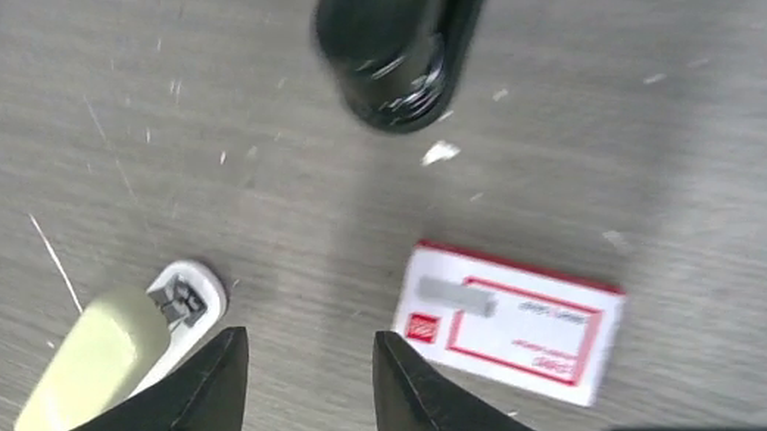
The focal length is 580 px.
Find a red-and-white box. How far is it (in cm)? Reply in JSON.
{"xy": [526, 327], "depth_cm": 19.0}
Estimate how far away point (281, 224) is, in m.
0.223
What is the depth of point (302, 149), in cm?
21.4
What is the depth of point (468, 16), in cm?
18.3
